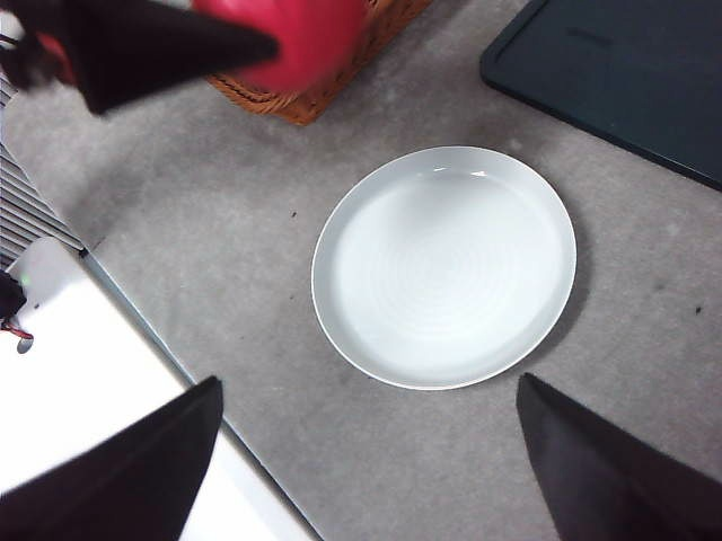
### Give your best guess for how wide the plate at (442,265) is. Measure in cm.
~18.5 centimeters.

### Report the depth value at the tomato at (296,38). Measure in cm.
~23.1 centimeters.

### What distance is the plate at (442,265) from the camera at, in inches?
~14.4 inches.

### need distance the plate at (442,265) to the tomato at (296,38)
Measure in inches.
~7.4 inches.

